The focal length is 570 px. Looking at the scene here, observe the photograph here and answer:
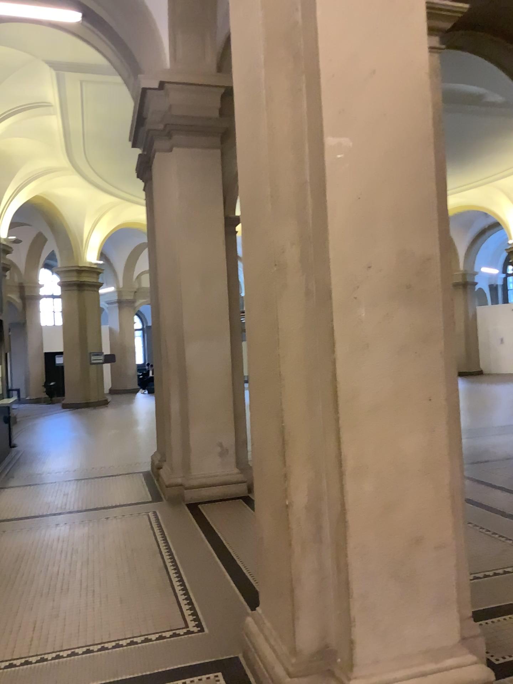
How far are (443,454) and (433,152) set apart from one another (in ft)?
4.48

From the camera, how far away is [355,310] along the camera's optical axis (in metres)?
2.40

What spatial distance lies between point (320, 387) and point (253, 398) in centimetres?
45

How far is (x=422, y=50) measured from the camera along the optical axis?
8.36ft

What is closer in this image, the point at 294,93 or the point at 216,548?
the point at 294,93

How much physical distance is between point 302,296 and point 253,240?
1.19 ft

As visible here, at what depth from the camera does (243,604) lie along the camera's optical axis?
3.70 metres

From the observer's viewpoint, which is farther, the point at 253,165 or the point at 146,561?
the point at 146,561

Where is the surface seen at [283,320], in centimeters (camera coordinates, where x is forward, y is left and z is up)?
(257, -13, 6)

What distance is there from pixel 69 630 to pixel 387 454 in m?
2.27

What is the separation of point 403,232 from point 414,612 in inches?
64.4

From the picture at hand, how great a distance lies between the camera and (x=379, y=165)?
96.6 inches

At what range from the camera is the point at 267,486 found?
108 inches

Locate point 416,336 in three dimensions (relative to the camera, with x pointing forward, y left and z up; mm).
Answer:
(2475, -706, -9)

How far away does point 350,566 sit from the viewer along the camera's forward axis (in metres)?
2.35

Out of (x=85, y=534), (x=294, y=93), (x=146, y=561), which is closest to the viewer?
(x=294, y=93)

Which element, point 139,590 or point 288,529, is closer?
point 288,529

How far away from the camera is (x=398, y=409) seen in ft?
8.00

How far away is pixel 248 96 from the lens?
2.57m

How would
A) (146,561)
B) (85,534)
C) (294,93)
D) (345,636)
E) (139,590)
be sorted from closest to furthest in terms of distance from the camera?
1. (345,636)
2. (294,93)
3. (139,590)
4. (146,561)
5. (85,534)

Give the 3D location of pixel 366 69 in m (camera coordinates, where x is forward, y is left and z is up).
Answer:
(2.45, -0.48, 1.15)

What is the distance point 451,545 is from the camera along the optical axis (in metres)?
2.50

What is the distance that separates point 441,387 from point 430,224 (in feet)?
2.38
